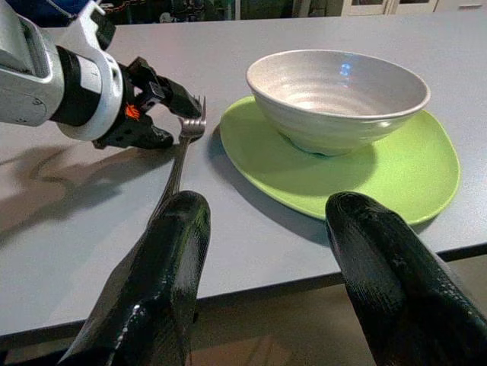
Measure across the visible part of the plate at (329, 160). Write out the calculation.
Physical size ~ 20.0 cm
Edge pixels: (226, 152), (459, 172)
Size in the image = sqrt((459 - 226)**2 + (172 - 152)**2) = 234 px
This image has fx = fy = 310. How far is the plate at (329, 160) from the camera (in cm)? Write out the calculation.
Distance = focal length * physical size / size in the image = 310 * 20.0 / 234 = 26.5 cm
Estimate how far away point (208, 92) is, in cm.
40.6
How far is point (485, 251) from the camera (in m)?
0.227
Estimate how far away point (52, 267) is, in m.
0.200
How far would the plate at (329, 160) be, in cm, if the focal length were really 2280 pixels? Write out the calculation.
Distance = focal length * physical size / size in the image = 2280 * 20.0 / 234 = 194.9 cm
